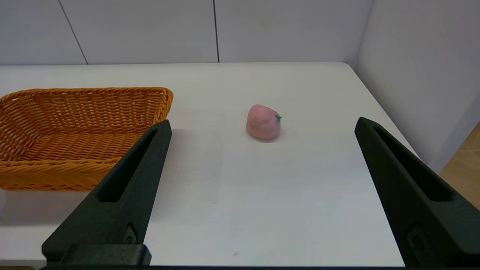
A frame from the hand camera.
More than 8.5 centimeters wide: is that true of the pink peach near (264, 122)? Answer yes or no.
no
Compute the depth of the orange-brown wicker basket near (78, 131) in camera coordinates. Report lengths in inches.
Estimated at 16.5 inches.
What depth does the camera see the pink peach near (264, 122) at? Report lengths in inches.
It's roughly 14.8 inches from the lens.
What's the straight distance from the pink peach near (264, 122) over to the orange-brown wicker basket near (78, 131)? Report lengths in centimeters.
About 32.3 centimeters apart.
